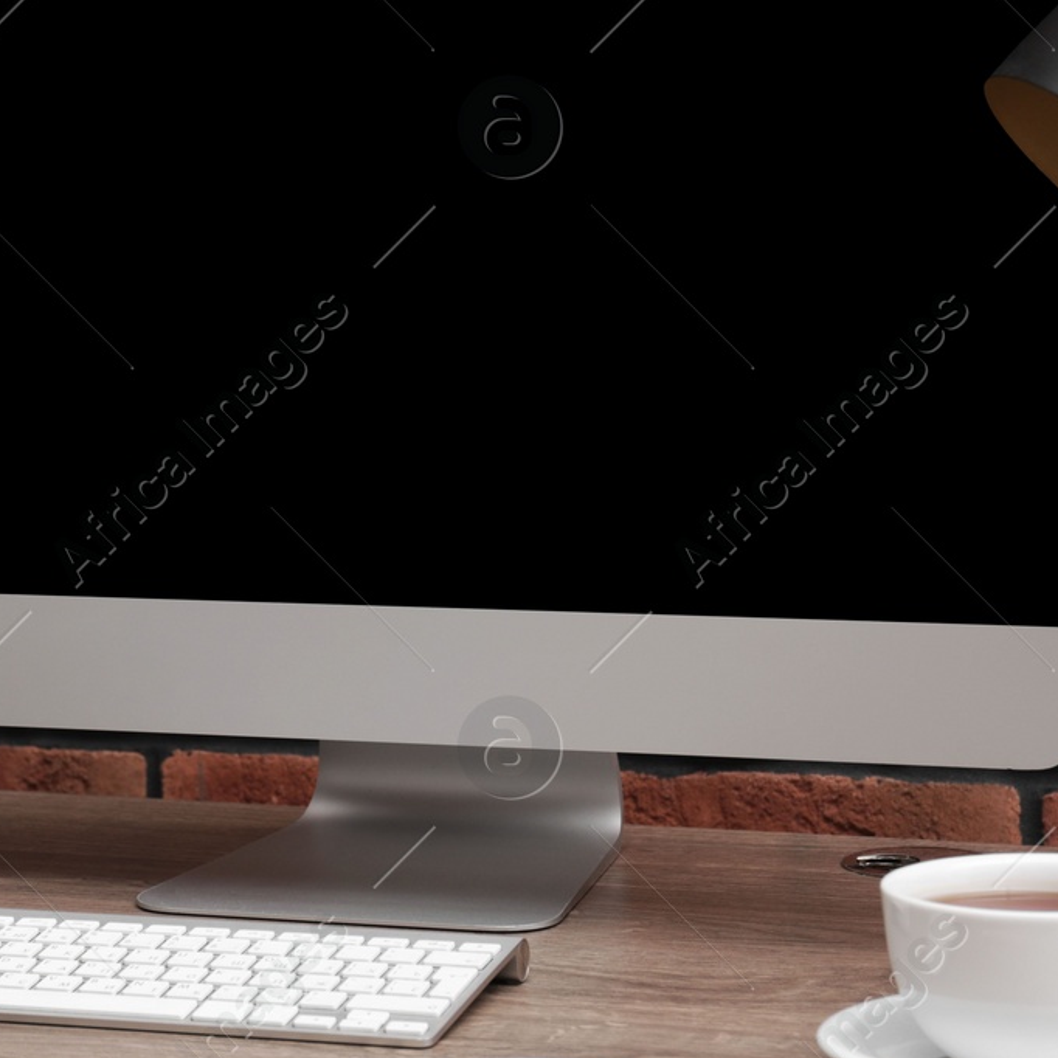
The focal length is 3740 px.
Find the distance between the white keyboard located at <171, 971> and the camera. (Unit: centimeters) Roughly 146 cm from the viewpoint.
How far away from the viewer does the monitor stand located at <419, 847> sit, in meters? That's 1.66 m.
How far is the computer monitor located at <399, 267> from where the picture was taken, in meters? Around 1.60 m.
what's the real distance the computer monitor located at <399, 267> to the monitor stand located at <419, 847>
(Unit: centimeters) 26 cm or so.
